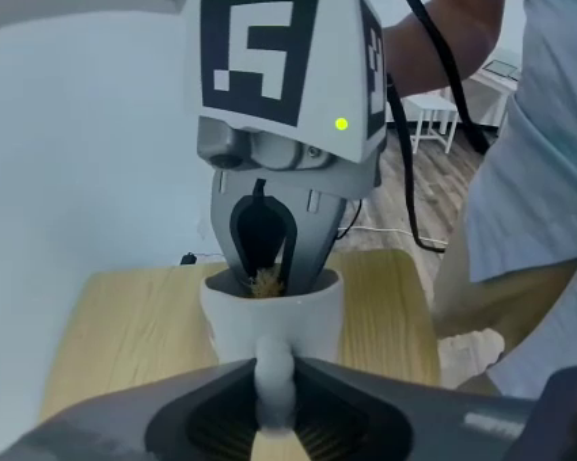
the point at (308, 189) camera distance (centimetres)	11.7
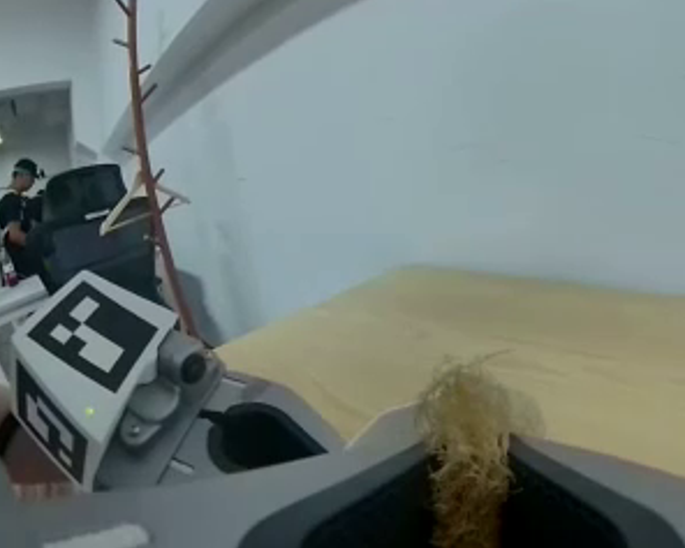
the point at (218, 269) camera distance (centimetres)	164.2
